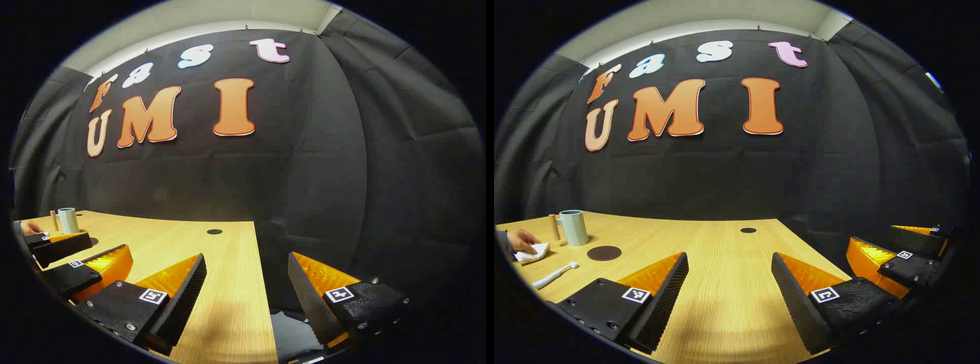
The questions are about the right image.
How far is the desktop at (726, 263) from me, looking through this camera? No need to be exact.
about 0.34m
What's the depth to pixel (676, 246)? No need to be exact.
about 0.42m
If you measured from the camera, how much farther would pixel (696, 119) be than pixel (604, 254)? No need to be exact.
about 0.38m
Guess how far pixel (635, 123) is from the lens. No need to be exact.
about 0.65m
Say the depth of pixel (695, 83). No need to be exact.
about 0.65m
Which has the lower depth value, pixel (794, 298) or pixel (726, 120)?
pixel (794, 298)
